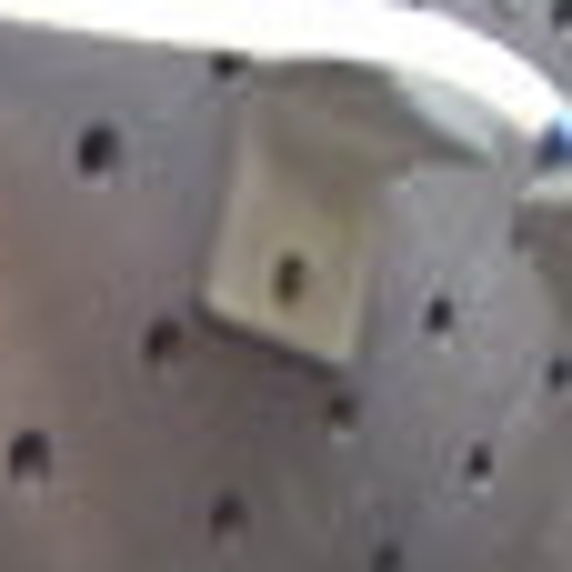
**Question:** Which sits closer to the camera, the fixture at (296, 225) or the surface at (546, 65), in this frame?
**Answer:** the fixture at (296, 225)

**Question:** Which sits closer to the camera, the surface at (135, 175) or the surface at (436, 506), in this frame?
**Answer:** the surface at (135, 175)

**Question:** 0.3 m — is the surface at (255, 356) closer than that to the camera? (Y/N)
**Answer:** Y

**Question:** What's the distance from my viewpoint to the surface at (135, 275)? Round it.
**Answer:** 0.15 m

**Question:** What depth does the camera see the surface at (366, 145) at? Round it.
**Answer:** 0.16 m

